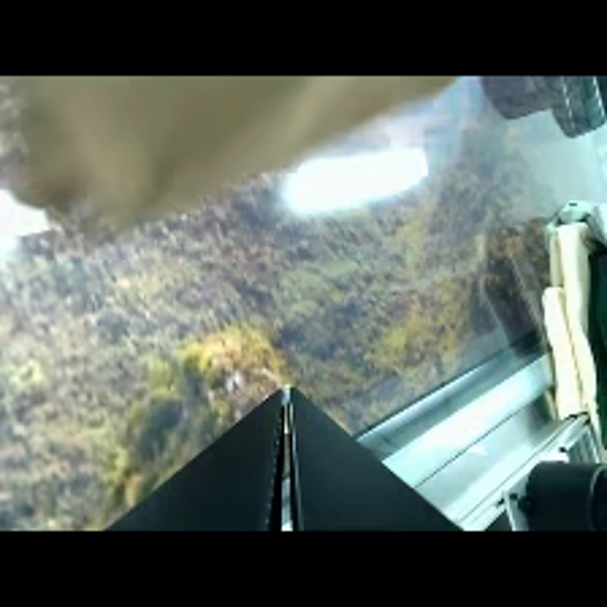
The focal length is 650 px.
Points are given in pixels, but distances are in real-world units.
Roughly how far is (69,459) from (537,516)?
1.698 ft

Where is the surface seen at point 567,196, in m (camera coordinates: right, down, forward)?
(0.397, -0.164, 0.910)

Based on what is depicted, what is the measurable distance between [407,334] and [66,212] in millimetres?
353

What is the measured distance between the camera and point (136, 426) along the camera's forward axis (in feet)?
1.444

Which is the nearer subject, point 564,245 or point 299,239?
point 299,239

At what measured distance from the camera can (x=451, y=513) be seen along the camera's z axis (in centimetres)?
64.6

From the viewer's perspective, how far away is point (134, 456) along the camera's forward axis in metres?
0.436

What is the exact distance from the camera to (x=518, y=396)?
2.503 feet

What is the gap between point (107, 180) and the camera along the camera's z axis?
44.6 cm

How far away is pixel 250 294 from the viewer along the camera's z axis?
51.8cm

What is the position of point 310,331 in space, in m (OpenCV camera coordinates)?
(0.023, 0.016, 0.557)

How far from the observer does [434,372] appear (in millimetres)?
665

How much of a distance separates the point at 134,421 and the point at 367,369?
0.240 m

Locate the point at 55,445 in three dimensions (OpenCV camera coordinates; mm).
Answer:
(-141, 82, 403)

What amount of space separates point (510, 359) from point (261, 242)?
1.275 ft

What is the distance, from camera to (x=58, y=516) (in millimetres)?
398

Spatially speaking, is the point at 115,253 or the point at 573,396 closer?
the point at 115,253

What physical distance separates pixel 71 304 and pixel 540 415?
23.61 inches

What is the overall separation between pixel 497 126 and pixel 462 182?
0.414ft

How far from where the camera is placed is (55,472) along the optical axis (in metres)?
0.401

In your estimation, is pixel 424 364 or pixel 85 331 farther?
pixel 424 364
